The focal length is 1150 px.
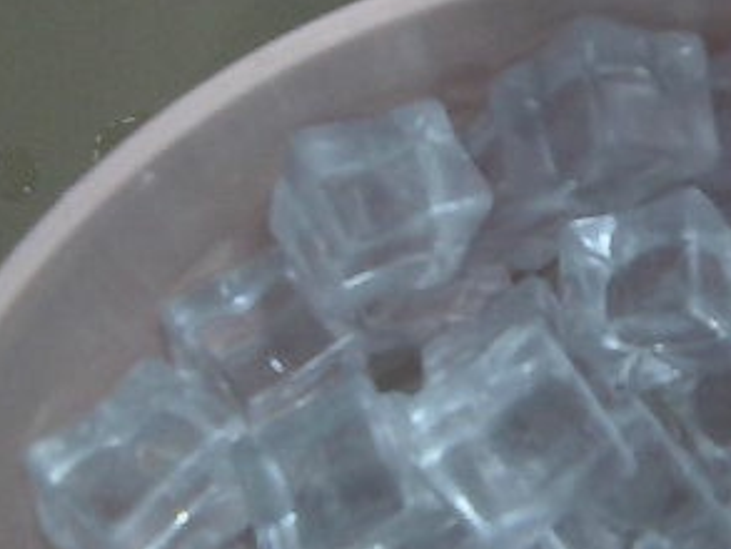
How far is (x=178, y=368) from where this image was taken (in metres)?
0.173

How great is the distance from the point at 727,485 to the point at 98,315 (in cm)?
9.0

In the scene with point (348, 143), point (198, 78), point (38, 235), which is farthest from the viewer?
point (198, 78)

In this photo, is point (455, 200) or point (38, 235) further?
point (455, 200)

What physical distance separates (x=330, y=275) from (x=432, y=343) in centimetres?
1.9

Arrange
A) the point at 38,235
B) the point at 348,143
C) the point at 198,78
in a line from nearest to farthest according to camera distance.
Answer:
the point at 38,235, the point at 348,143, the point at 198,78

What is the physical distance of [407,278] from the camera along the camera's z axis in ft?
0.543

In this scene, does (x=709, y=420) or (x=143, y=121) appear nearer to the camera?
(x=709, y=420)

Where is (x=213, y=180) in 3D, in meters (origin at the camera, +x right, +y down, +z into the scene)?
(-0.019, -0.012, 0.151)

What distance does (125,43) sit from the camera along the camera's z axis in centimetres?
23.3

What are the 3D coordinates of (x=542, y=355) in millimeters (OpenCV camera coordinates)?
(25, 12, 165)

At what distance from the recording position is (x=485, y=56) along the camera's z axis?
0.148 metres

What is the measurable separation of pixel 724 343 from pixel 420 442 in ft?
0.149

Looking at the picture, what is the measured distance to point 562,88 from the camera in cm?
15.1

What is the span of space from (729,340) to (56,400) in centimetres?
9.2

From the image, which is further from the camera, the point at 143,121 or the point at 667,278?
the point at 143,121

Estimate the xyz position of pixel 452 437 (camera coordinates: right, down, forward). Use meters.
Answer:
(0.012, 0.023, 0.164)

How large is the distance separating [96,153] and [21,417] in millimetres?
90

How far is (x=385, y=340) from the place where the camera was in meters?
0.173

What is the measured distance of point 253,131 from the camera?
5.68 inches

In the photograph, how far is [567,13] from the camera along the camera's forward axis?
0.452 feet

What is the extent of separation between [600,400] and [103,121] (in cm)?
12.1

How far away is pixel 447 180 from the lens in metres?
0.160
